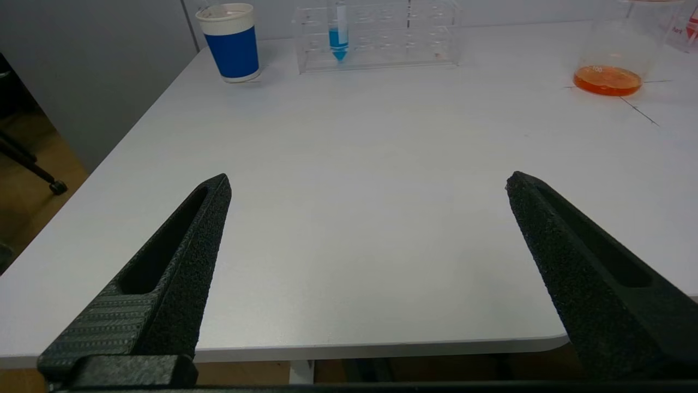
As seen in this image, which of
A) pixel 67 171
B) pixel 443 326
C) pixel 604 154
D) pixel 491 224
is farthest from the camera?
pixel 67 171

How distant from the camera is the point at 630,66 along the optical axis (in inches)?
15.51

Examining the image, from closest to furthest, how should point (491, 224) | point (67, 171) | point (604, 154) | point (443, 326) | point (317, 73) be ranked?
point (443, 326)
point (491, 224)
point (604, 154)
point (317, 73)
point (67, 171)

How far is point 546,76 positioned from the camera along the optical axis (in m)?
0.462

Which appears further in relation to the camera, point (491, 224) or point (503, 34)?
point (503, 34)

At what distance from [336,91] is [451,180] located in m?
0.225

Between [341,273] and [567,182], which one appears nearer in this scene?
[341,273]

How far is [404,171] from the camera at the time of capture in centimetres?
33.2

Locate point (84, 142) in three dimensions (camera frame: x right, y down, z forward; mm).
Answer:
(-693, -136, 925)

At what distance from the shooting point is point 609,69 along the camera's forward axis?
15.86 inches

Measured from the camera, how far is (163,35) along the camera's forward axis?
72.1cm

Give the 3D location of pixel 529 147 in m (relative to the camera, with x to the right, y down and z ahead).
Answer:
(0.181, -0.046, 0.346)

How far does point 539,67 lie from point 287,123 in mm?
358

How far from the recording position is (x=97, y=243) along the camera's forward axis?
0.956ft

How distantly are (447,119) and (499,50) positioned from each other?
23.8 centimetres

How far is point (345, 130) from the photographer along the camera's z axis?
394 millimetres

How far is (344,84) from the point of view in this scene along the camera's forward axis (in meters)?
0.488

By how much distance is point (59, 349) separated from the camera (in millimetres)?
63

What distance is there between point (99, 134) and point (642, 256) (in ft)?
3.570

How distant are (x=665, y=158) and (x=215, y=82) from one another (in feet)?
1.787

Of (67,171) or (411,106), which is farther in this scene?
(67,171)

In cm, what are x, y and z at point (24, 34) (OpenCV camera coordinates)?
(-66.6, -33.0, 72.6)
